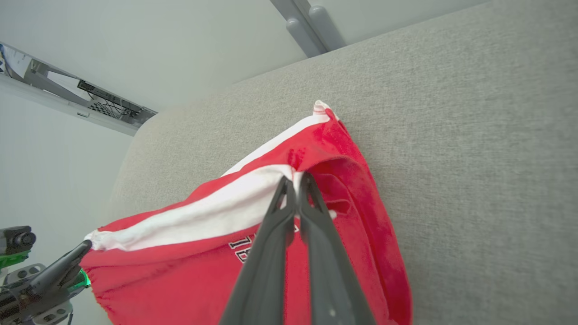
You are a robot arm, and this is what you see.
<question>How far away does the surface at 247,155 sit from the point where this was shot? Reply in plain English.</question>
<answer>From the lens, the surface at 247,155 is about 0.251 m away.</answer>
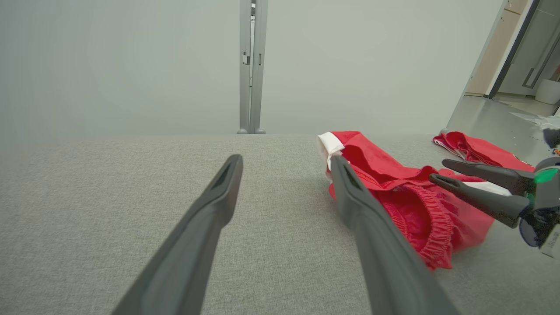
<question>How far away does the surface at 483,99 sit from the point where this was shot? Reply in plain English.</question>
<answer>From the lens, the surface at 483,99 is about 3.456 m away.</answer>
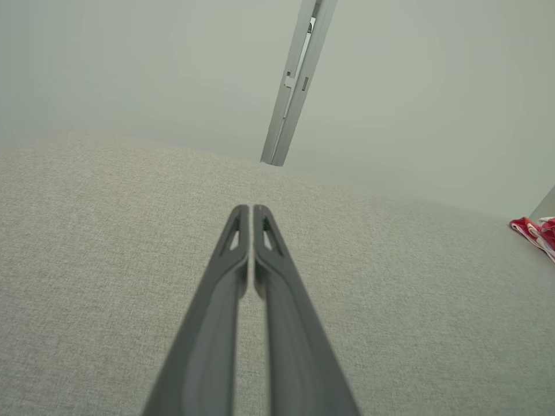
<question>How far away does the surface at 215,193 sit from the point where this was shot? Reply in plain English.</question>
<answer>From the lens, the surface at 215,193 is about 0.369 m away.</answer>
